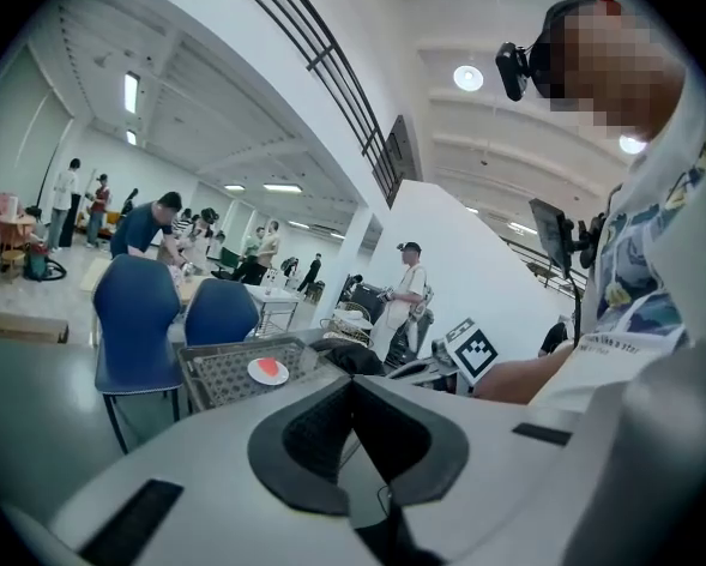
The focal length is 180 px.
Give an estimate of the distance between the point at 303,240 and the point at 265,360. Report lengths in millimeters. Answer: 5459 mm
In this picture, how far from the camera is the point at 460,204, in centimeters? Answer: 331.1 cm
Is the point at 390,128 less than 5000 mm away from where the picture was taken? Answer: yes
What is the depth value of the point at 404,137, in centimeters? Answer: 481.2 cm
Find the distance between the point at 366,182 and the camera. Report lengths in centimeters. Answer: 279.0 cm
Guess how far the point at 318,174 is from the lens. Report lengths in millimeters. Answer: 3111 mm
